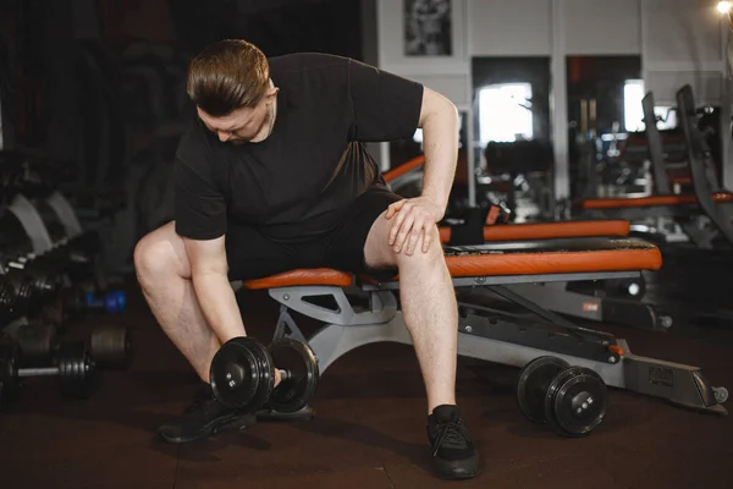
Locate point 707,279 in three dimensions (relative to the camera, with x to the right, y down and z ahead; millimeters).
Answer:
(1848, 188, 4461)

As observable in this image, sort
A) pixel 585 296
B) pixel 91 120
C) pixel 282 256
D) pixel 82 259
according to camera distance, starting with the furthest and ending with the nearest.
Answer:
pixel 91 120 > pixel 82 259 > pixel 585 296 > pixel 282 256

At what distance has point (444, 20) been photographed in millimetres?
6293

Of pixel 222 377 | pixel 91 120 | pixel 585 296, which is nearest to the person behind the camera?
pixel 222 377

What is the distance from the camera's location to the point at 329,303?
165 inches

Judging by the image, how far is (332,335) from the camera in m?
2.08

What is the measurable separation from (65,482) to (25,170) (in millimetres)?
2081

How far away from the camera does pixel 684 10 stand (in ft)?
21.9

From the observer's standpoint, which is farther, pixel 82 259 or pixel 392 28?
pixel 392 28

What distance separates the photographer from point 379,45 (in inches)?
242

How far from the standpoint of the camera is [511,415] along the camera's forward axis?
1974mm

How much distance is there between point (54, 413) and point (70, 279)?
1.96 metres

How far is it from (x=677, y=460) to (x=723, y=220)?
2.36 metres

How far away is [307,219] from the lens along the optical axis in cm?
186

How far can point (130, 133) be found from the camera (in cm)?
573

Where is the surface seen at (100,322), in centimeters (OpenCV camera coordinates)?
(-124, 36, 384)

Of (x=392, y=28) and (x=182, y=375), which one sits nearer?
(x=182, y=375)

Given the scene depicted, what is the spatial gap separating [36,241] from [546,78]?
4.34m

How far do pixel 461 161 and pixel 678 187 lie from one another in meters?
1.92

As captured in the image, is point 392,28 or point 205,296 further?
point 392,28

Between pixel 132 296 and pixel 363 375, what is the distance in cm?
263

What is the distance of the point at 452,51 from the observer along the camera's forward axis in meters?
6.31

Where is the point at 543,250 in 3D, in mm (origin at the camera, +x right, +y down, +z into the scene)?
(440, 14, 2057)
